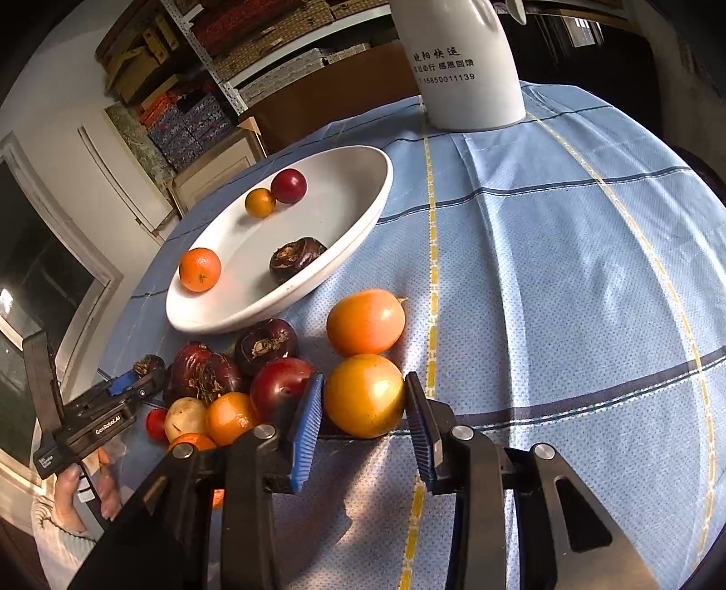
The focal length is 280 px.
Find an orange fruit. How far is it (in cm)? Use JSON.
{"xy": [366, 322], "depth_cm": 13.0}
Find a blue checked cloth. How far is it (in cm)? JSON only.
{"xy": [583, 244], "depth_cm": 13.1}
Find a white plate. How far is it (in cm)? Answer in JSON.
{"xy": [349, 181], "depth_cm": 26.8}
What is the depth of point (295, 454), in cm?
7.1
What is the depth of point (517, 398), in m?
0.106
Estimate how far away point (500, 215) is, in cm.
17.2
